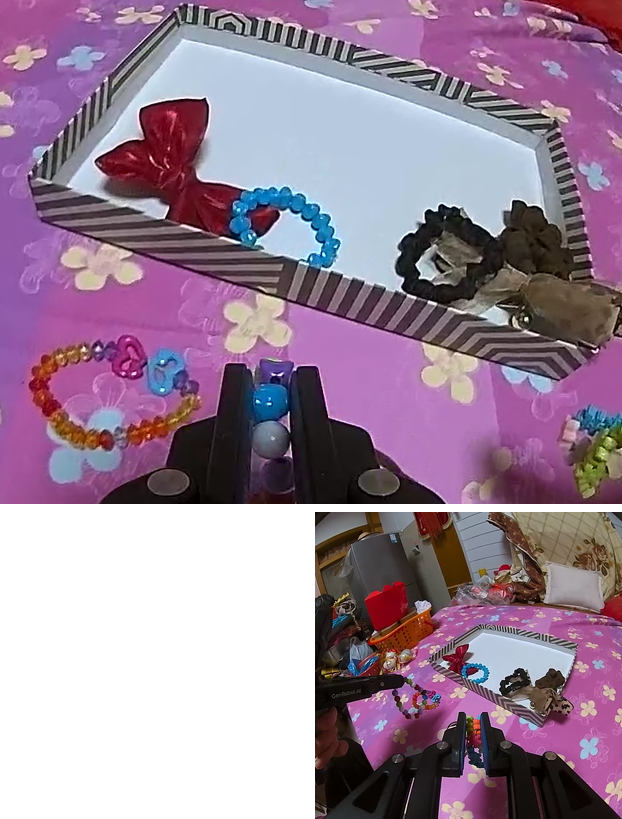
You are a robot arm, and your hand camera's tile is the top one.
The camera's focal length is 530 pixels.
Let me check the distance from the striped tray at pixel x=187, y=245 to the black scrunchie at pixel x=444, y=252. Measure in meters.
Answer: 0.145 metres
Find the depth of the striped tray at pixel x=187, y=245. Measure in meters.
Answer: 0.261 metres
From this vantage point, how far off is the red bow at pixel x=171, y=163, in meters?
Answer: 0.297 metres
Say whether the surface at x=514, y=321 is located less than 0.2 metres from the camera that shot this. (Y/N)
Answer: N
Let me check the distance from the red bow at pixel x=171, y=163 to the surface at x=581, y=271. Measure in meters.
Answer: 0.260 metres
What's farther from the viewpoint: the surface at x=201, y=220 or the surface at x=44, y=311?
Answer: the surface at x=201, y=220
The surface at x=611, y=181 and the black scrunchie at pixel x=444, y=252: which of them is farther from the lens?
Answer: the surface at x=611, y=181
